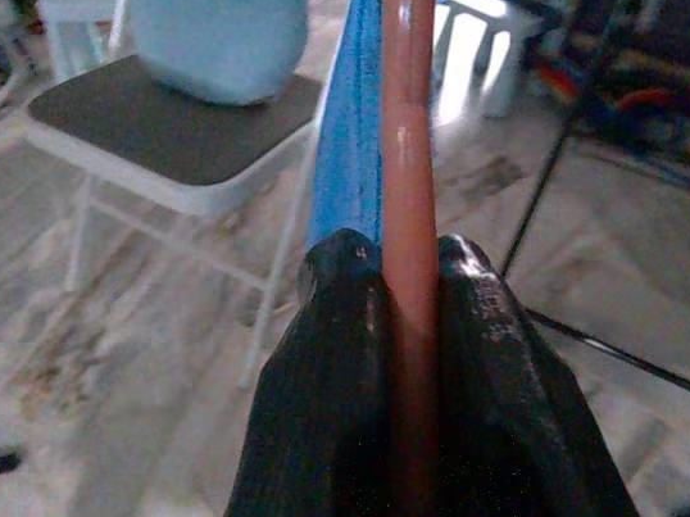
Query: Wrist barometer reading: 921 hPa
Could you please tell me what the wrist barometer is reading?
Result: The wrist barometer is reading 921 hPa.
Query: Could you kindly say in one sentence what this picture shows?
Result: It shows a gripper with a long, slim object between its fingers, in a room with a folding chair on a marble-patterned floor.
Query: Camera distance of the marbled floor at <166, 370>?
Result: 0.916 m
Query: Calculate the distance from the marbled floor at <166, 370> to the spot at pixel <468, 199>.
Result: 0.787 m
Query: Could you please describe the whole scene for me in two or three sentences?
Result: Two black gripper fingers come up from the bottom of the view, with a long, smooth, reddish-brown rod-like object between them and a bright blue strip beside it. Behind them on the left is a folding chair with a light frame, a dark seat and a rounded pale blue object resting on it. The floor has a mottled, marble-like pattern, and the background is blurry.
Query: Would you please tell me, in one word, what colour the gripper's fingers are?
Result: Black
Query: How far is the spot at pixel <575, 253> to the spot at pixel <232, 263>?
Result: 0.755 m
Query: Guess how far the spot at pixel <468, 199> is from the lens.
Result: 1.274 m
